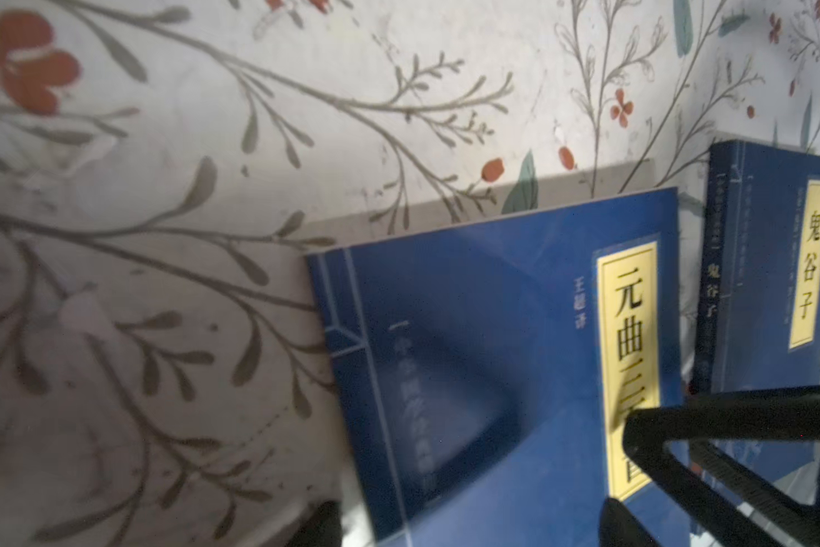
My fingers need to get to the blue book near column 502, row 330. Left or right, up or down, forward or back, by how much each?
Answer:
Right 0.4 inches; up 1.2 inches; forward 1.4 inches
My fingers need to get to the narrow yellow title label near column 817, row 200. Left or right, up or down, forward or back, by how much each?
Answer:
Right 8.0 inches; up 1.6 inches; forward 6.2 inches
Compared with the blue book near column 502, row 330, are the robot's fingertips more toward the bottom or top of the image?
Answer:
Bottom
